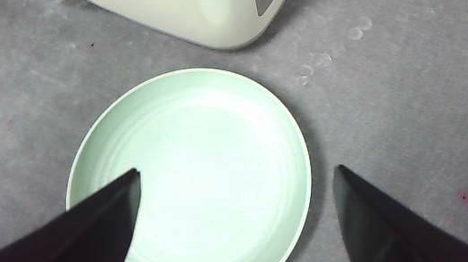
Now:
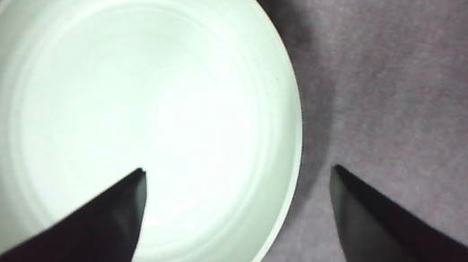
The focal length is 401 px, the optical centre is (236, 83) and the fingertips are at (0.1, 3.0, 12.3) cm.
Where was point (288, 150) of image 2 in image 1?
[300, 198]
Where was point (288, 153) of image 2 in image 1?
[301, 199]
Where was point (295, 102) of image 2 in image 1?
[306, 168]
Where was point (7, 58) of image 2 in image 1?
[113, 132]
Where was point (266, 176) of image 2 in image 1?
[284, 217]
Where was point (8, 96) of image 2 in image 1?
[108, 157]
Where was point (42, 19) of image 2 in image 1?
[142, 110]
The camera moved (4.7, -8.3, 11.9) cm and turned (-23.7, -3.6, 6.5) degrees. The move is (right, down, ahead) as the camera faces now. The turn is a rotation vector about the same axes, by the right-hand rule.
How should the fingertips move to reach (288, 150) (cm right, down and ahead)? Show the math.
Match in image 1: (300, 198)
Lens distortion: small
Without the rotation = (300, 198) rotated by (23.7, 3.6, -6.5) degrees = (327, 20)
Disparity in y = 20 - 150 = -130 px
Pixels from centre = 20 - 83 = -63 px
Depth = (focal length * move down - pixels from centre * move ahead) / disparity = (401 * (-8.3) - (-63) * 11.9) / (-130) = (-3328.3 - (-749.7)) / (-130) = -2578.6 / (-130) = 19.8 cm
Right of the camera = (x - centre x) * depth / focal length = (288 - 236) * 19.8 / 401 = 2.6 cm
Down from the camera = (y - centre y) * depth / focal length = (150 - 83) * 19.8 / 401 = 3.3 cm
From the fingertips = (right, down, depth) - fingertips = (2.6, 3.3, 19.8) - (0.1, 3.0, 12.3) = (2.5, 0.3, 7.5) cm
Between the fingers? no
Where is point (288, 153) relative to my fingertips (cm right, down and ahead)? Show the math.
Match in image 1: (301, 199)
Lens distortion: small
Without the rotation = (301, 199) rotated by (23.7, 3.6, -6.5) degrees = (328, 21)
Disparity in y = 21 - 153 = -132 px
Pixels from centre = 21 - 83 = -62 px
Depth = (focal length * move down - pixels from centre * move ahead) / disparity = (401 * (-8.3) - (-62) * 11.9) / (-132) = (-3328.3 - (-737.8)) / (-132) = -2590.5 / (-132) = 19.6 cm
Right of the camera = (x - centre x) * depth / focal length = (288 - 236) * 19.6 / 401 = 2.5 cm
Down from the camera = (y - centre y) * depth / focal length = (153 - 83) * 19.6 / 401 = 3.4 cm
From the fingertips = (right, down, depth) - fingertips = (2.5, 3.4, 19.6) - (0.1, 3.0, 12.3) = (2.4, 0.4, 7.3) cm
Between the fingers? no
